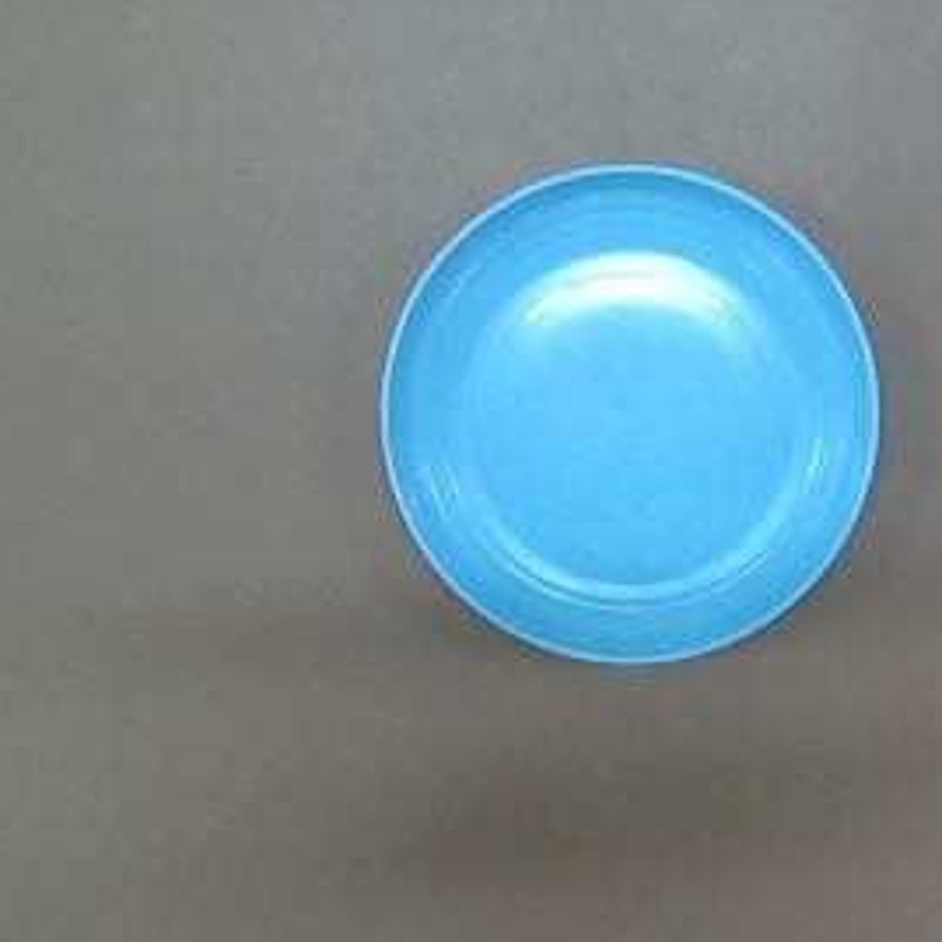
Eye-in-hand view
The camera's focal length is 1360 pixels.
- Edge to edge, how wide is the round mid-blue plate seen at (628, 386)?
- approx. 19.6 cm
